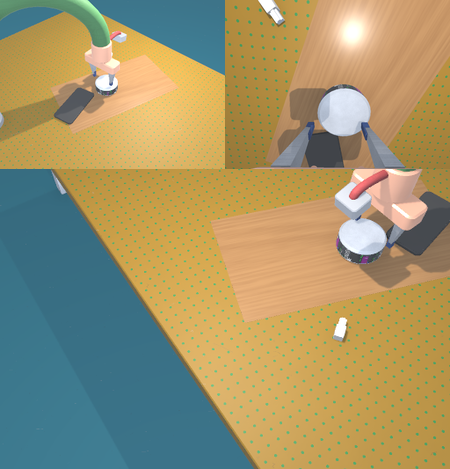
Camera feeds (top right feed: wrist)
how far to strafe and how far to raise or lower to aim at the phone at (x=324, y=151)
Report lengths in mm.
Answer:
28 mm to the left, then 89 mm down
Q: in the tool frame, how should the end effector translate to align with the plug at (x=272, y=10) in mm?
Answer:
91 mm to the left, then 162 mm up
remaining TCP advance to the phone at (x=324, y=151) in mm?
Answer:
approximately 37 mm
How much more forward travel do the fingers need to be level with the plug at (x=272, y=10) in mm?
Answer:
approximately 28 mm
